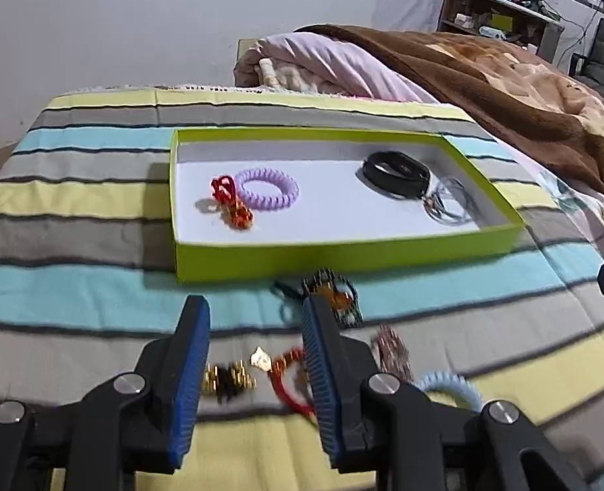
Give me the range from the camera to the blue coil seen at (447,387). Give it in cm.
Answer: 21.8 centimetres
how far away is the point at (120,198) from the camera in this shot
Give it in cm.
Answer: 29.5 centimetres
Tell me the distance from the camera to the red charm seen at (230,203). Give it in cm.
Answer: 29.8 centimetres
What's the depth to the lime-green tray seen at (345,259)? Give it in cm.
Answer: 26.4 centimetres
